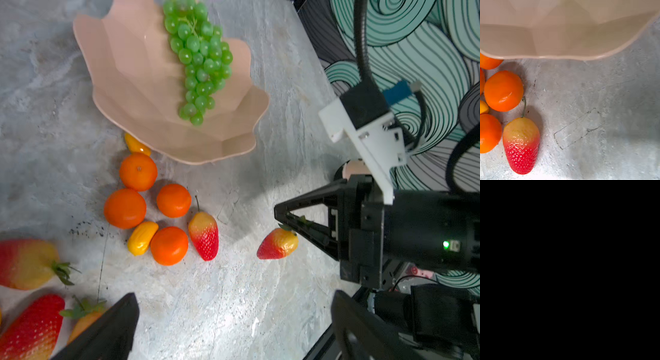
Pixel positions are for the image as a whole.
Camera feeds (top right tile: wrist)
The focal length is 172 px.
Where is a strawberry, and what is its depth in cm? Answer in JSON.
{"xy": [521, 145], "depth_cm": 17.3}
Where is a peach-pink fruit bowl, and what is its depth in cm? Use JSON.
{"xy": [534, 11], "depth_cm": 17.9}
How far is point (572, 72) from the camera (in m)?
0.184
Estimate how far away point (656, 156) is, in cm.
15.8
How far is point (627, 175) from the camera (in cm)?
16.6
